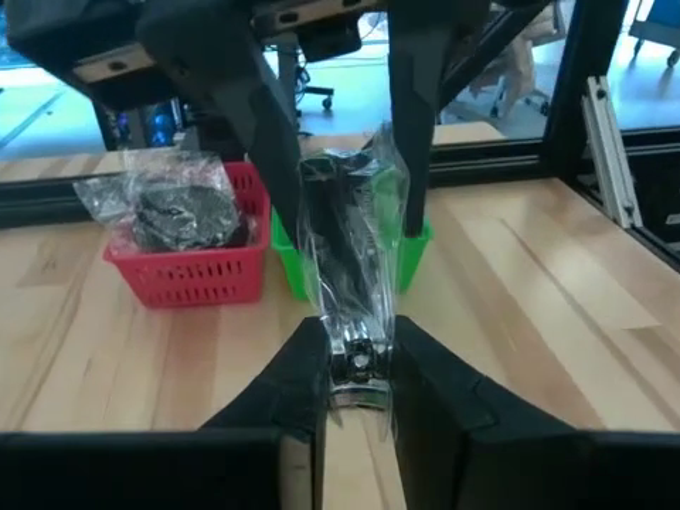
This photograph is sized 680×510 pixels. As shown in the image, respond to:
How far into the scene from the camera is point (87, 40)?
0.135 m

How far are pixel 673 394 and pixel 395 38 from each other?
0.917 feet

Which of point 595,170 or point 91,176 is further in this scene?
point 91,176

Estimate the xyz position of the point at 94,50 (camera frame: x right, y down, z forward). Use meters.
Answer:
(-0.077, -0.064, 0.140)

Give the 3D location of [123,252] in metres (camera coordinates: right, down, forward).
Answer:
(-0.154, -0.001, 0.318)

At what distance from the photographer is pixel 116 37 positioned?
0.454 ft

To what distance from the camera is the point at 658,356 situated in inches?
11.95

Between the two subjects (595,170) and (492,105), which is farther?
(492,105)

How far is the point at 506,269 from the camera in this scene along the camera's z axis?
1.256ft

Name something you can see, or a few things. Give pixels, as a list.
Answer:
- clear packet (352,269)

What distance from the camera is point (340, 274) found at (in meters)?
0.108

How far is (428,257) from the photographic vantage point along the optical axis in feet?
1.311

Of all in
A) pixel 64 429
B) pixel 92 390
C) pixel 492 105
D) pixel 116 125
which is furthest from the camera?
pixel 492 105

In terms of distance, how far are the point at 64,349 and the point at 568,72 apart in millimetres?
505

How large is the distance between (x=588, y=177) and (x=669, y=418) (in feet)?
1.003

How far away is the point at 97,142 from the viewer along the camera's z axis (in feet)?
9.356

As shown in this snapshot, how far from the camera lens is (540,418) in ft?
0.205

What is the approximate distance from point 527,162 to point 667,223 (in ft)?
0.661
